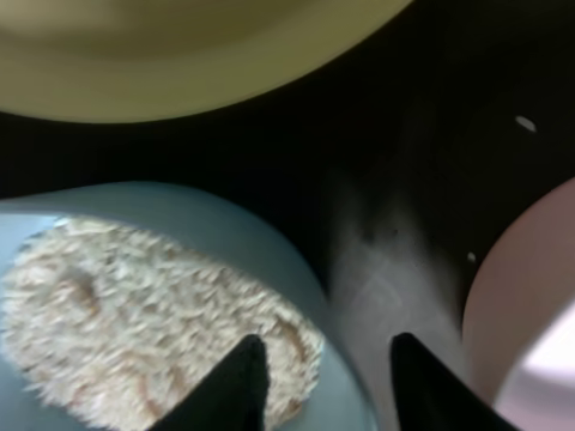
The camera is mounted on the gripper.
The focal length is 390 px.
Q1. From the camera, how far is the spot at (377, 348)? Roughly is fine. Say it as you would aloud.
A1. One hundred twenty-seven millimetres

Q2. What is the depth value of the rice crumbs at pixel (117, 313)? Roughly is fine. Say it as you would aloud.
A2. One hundred thirteen millimetres

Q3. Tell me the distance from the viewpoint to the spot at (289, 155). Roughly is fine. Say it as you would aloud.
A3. One hundred four millimetres

